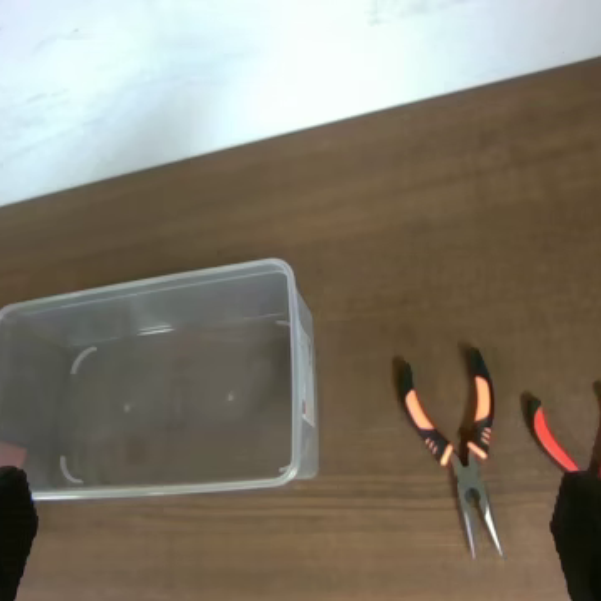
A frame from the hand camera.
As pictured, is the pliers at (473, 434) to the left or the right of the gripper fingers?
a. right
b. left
a

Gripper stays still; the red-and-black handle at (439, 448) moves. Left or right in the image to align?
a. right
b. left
b

